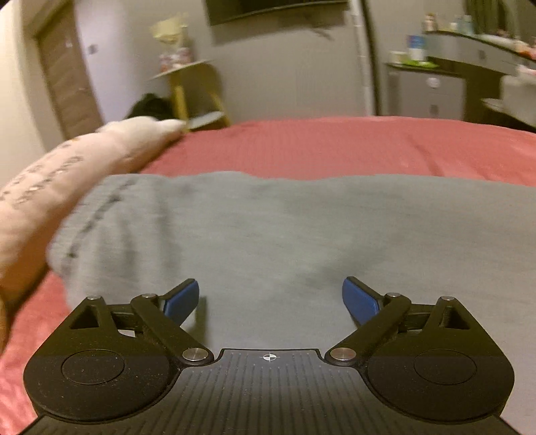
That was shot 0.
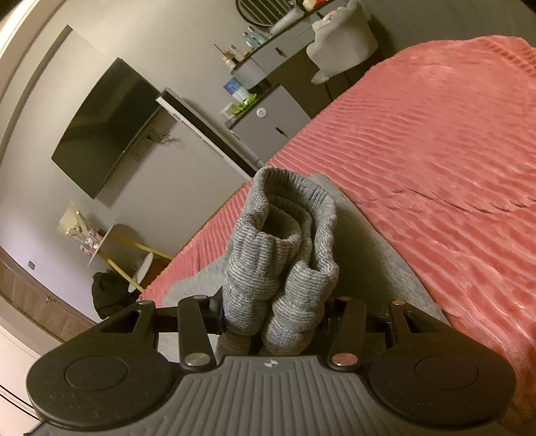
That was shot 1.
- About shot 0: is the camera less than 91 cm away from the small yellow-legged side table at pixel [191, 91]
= no
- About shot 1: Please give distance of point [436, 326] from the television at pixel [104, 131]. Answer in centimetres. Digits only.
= 219
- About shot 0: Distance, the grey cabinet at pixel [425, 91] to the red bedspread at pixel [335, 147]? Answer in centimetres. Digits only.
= 124
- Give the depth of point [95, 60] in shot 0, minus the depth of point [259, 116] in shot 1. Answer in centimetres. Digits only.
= 22
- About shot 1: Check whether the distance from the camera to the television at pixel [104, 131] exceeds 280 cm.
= no
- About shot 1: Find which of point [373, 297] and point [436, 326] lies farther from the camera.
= point [373, 297]
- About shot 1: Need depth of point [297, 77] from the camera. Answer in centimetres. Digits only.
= 141
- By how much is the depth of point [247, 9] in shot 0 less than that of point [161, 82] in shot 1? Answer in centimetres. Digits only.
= 22
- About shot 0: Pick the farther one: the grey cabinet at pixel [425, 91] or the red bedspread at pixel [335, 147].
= grey cabinet
